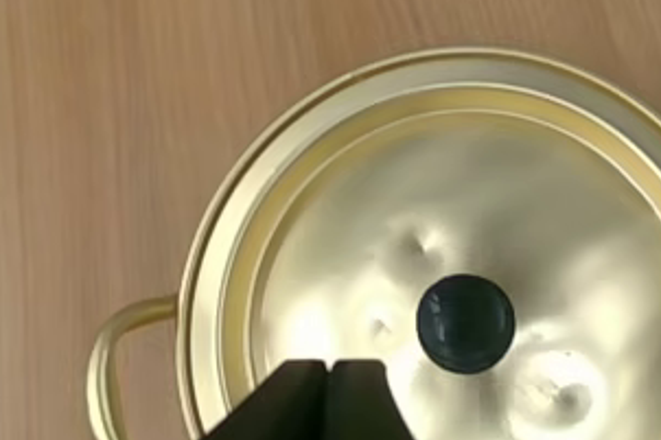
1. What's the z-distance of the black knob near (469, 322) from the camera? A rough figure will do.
22 centimetres
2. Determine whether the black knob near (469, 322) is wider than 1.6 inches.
nope
